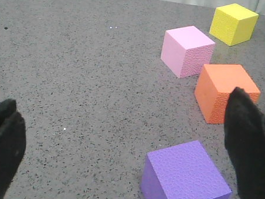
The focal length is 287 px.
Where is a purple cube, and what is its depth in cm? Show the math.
Position in the image: (184, 179)
Edges: (142, 177), (223, 177)
Apparent size = 223 − 142 = 81 px
True size ≈ 8.1 cm
Distance from the camera = focal length × true size / apparent size = 287 × 8.1 / 81 = 28.7 cm
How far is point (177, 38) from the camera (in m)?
0.471
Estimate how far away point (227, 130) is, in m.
0.102
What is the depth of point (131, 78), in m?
0.472
